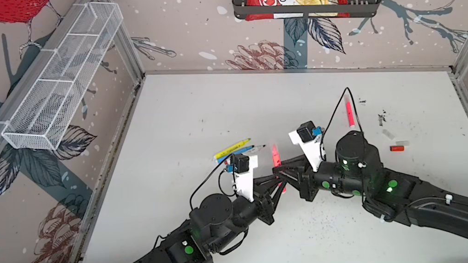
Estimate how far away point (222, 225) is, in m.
0.562
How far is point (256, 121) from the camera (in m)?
1.093
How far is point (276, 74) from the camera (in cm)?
128.3
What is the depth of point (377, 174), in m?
0.599
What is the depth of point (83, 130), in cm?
95.7
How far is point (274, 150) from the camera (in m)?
0.703
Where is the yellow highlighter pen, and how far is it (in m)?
(239, 144), 1.024 m
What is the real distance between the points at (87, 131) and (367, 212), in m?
0.819
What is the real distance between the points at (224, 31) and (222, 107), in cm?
26.1
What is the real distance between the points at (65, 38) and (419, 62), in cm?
112.7
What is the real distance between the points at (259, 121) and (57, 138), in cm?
55.8
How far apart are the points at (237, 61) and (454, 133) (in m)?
0.776
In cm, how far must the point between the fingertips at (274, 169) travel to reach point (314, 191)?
10.4
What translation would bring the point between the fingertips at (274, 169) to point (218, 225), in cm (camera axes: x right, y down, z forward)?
-9.0, 5.7, -17.2
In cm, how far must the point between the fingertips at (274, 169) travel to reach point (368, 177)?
22.2
